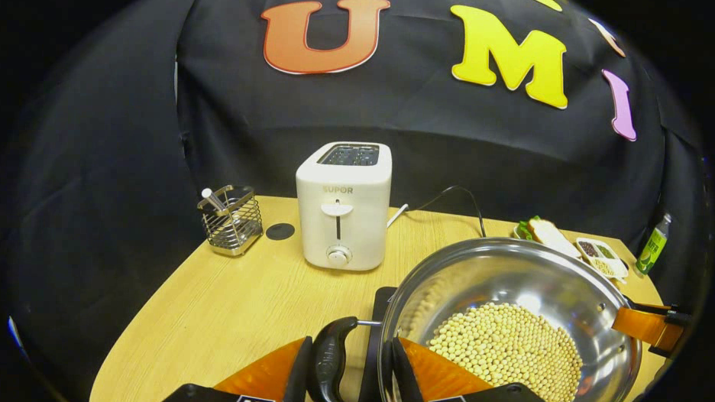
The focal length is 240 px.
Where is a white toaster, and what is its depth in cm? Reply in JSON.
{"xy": [346, 173], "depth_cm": 26.3}
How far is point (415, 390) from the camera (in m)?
0.082
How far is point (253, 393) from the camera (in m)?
0.075
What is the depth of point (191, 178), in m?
0.552
